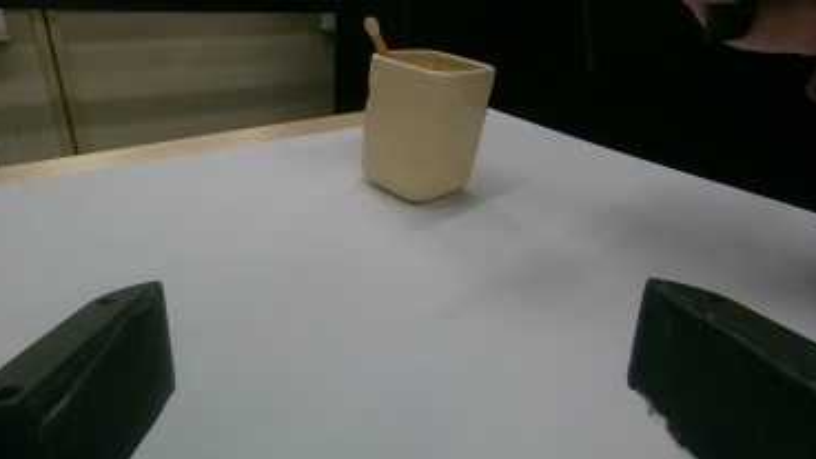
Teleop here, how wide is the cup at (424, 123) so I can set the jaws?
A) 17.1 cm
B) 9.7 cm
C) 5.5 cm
B
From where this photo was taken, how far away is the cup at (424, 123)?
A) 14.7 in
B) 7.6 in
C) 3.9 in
A
